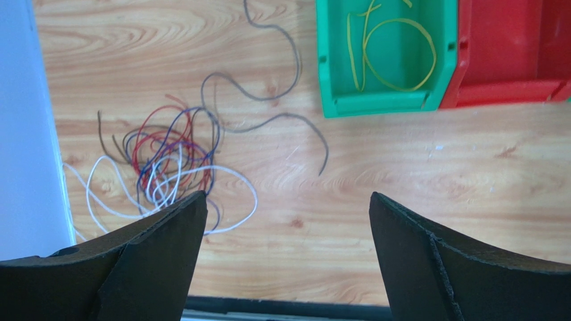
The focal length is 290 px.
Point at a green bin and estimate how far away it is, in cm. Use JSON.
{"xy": [399, 50], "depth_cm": 32.7}
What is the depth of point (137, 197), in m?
0.41
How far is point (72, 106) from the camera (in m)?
0.40
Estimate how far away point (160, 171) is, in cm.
39.8
